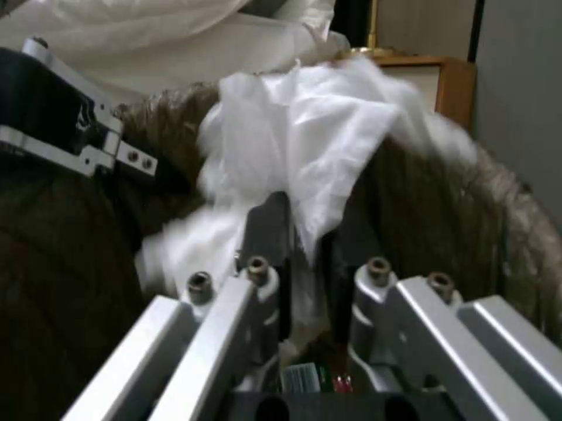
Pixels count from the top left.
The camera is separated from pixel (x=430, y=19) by 90.5 cm.
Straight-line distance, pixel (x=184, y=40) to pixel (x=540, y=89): 91.2 cm.
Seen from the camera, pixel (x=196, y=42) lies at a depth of 64.1 cm.
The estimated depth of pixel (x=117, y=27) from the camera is 51.2 cm.
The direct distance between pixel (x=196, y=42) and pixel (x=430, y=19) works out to 74.4 cm.
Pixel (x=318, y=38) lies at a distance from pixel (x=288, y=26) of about 10.4 cm.
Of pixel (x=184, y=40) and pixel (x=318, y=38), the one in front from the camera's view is pixel (x=184, y=40).
